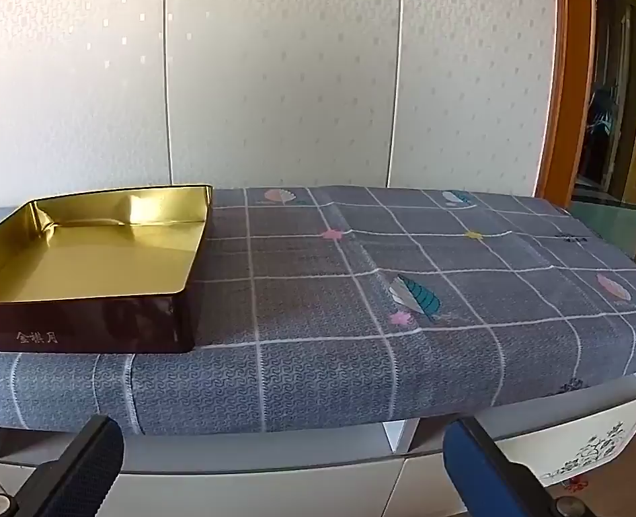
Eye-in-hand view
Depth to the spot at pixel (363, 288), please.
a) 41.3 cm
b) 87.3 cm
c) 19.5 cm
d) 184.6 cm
a)
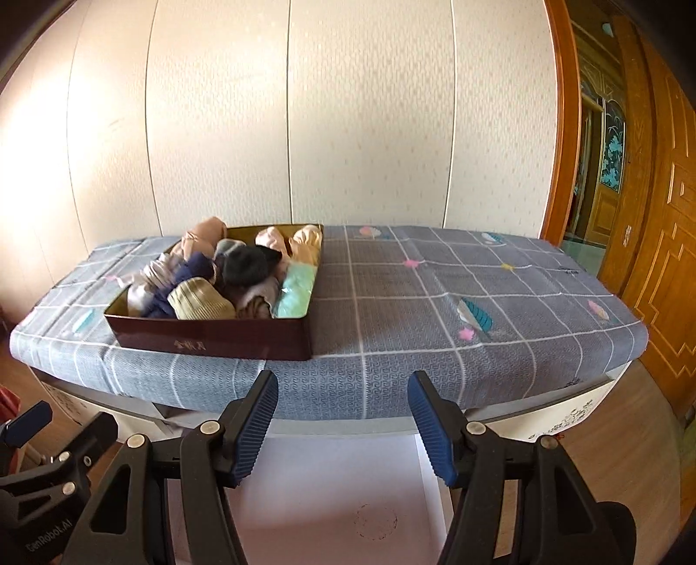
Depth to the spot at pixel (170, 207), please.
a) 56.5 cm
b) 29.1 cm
a)
